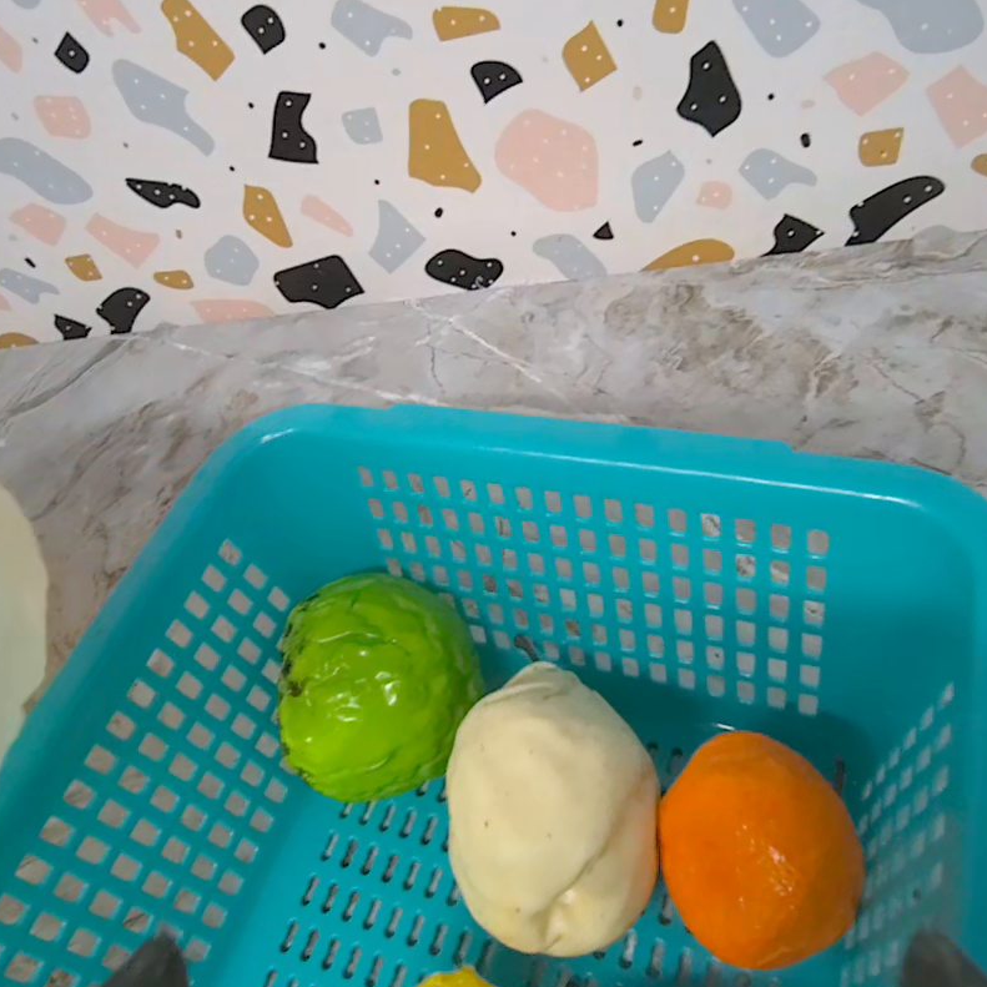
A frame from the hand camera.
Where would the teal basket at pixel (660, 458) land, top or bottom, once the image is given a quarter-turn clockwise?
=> bottom
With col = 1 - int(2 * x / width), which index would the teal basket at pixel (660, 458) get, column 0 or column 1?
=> column 0
